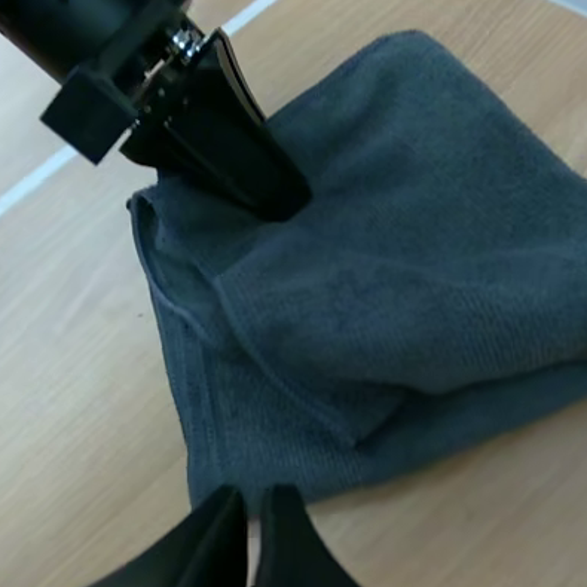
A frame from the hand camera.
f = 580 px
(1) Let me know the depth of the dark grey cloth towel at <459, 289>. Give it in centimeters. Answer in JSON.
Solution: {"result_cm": 20.4}
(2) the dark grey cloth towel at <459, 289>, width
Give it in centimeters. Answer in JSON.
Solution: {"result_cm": 17.3}
